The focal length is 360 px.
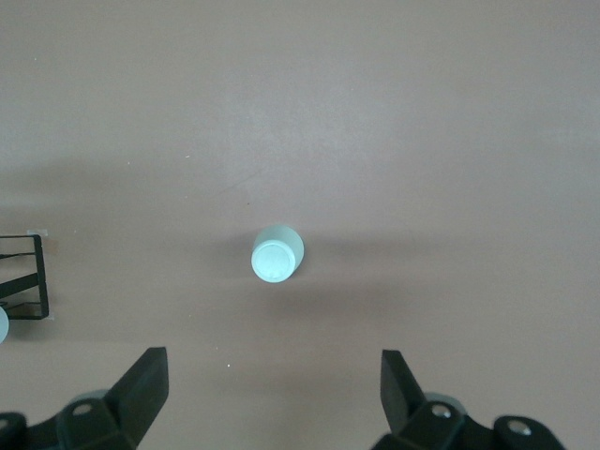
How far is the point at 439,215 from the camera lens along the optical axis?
0.53 metres

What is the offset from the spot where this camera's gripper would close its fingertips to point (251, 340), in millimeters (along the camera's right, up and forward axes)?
(-68, -118, 401)

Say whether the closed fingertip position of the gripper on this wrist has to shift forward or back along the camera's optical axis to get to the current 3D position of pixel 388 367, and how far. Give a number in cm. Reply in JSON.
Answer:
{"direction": "back", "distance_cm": 3.0}

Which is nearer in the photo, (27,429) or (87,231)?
(27,429)

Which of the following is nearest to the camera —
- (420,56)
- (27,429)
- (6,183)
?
(27,429)

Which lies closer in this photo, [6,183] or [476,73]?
[476,73]

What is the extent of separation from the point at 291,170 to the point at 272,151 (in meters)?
0.04

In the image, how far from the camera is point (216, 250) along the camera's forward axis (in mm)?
548

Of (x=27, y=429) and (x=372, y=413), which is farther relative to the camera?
(x=372, y=413)

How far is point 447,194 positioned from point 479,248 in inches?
3.77

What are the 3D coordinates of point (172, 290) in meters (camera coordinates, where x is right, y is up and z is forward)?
(-0.201, -0.098, 0.557)

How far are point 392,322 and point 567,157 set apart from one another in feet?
1.15

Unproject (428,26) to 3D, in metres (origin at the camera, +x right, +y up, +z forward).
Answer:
(0.176, 0.278, 0.500)

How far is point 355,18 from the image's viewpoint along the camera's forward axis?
0.50 metres

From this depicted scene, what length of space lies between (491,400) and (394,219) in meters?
0.33

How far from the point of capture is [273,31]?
50.5 centimetres

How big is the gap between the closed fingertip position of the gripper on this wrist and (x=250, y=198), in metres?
0.39

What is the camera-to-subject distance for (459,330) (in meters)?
0.56

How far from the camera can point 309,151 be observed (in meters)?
0.53

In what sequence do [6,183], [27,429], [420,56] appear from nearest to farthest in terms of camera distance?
[27,429] → [420,56] → [6,183]

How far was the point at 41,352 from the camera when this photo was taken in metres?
0.57

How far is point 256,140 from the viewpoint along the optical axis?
52.5cm

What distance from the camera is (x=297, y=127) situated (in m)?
0.52

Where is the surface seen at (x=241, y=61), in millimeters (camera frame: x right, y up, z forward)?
(-86, 234, 512)

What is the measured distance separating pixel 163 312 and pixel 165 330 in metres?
0.03

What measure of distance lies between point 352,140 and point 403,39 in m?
0.15

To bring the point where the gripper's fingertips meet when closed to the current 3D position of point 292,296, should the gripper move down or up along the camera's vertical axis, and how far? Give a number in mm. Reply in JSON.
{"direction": "down", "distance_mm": 47}
